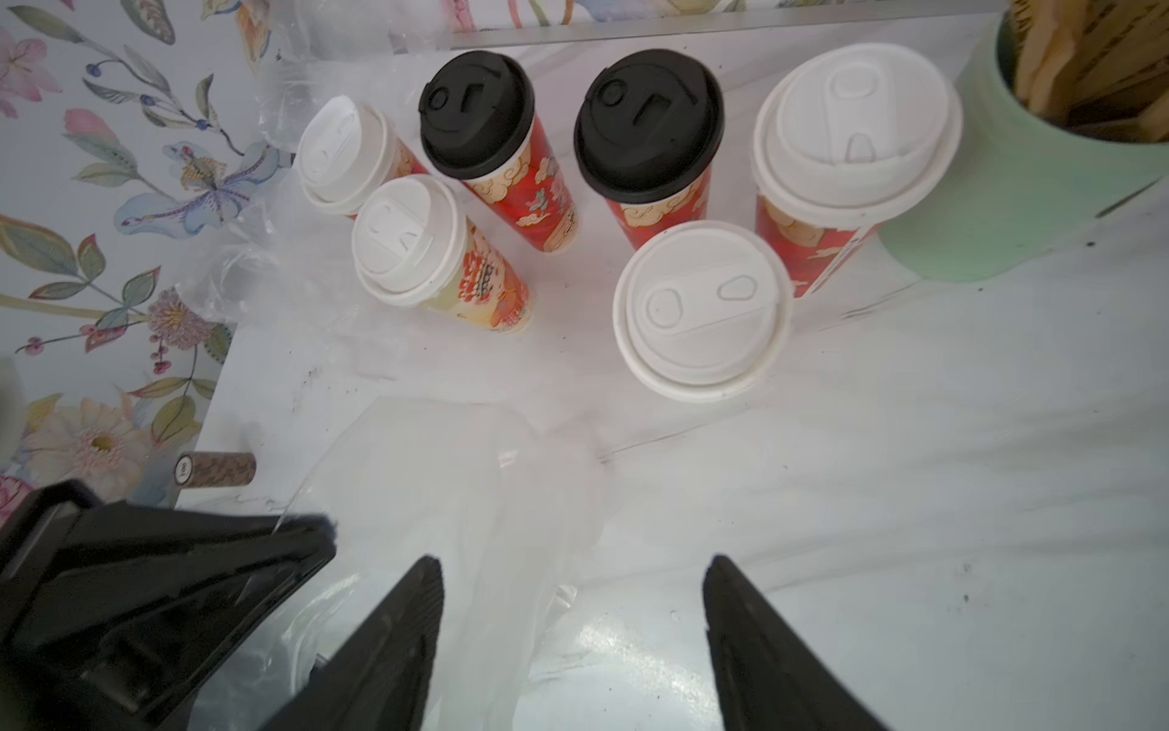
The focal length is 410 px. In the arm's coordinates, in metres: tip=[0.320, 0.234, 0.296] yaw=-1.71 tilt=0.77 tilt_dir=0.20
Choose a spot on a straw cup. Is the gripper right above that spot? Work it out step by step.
Straw cup: pixel (1012, 189)
Where the gripper would land: (674, 498)
Gap right in the image ≈ 0.200 m
Gap up in the image ≈ 0.162 m
Image right, in the arm's axes = (cos(yaw), sin(yaw)) = (cos(-1.71), sin(-1.71)) = (-0.139, -0.990)
Image up, in the arm's axes = (-sin(yaw), cos(yaw)) = (0.990, -0.139)
Move = gap right · image right + gap up · image up = 0.200 · (-0.139, -0.990) + 0.162 · (0.990, -0.139) = (0.133, -0.221) m
Goal = tip + move = (0.320, 0.234) + (0.133, -0.221) = (0.453, 0.013) m
Length of the move = √(0.133² + (-0.221)²) = 0.258 m
Lined up (within 0.02 m)? 0.258 ≥ 0.02, so no
